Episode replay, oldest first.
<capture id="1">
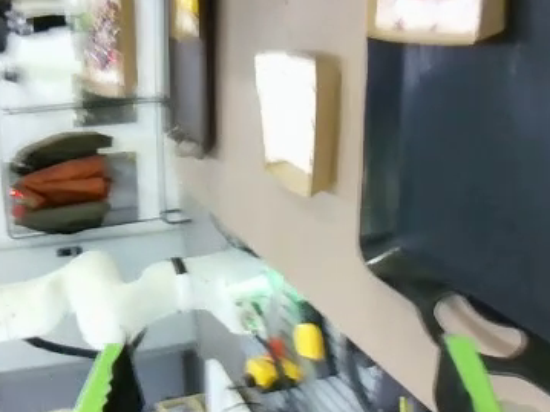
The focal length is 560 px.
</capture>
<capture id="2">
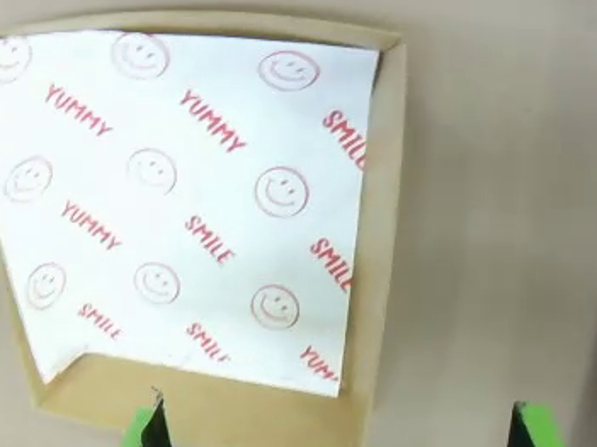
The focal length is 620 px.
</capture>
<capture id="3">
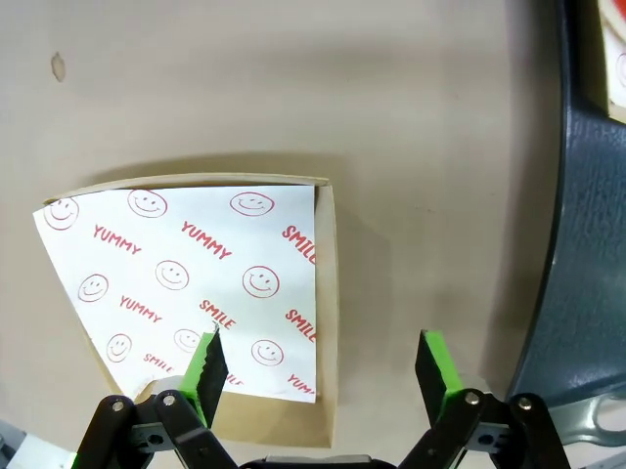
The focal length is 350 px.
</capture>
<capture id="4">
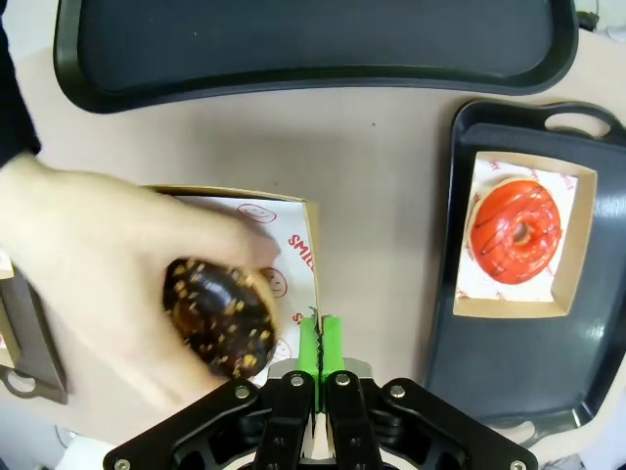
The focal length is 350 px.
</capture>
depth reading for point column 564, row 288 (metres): 0.29
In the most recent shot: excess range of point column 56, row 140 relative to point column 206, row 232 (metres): 0.17
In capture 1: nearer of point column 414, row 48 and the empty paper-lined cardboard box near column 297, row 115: point column 414, row 48
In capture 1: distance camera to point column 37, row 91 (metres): 3.80
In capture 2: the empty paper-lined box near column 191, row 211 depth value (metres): 0.21
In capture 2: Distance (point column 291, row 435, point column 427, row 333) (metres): 0.06
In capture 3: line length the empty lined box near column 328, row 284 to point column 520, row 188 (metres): 0.10
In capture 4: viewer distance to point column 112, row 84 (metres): 0.29
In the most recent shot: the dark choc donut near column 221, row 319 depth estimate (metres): 0.16
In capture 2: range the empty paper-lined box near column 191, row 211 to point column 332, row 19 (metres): 0.08
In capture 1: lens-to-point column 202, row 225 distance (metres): 4.06
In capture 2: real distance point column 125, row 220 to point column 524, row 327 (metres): 0.15
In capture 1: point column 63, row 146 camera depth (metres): 3.85
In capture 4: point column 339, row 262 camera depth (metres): 0.33
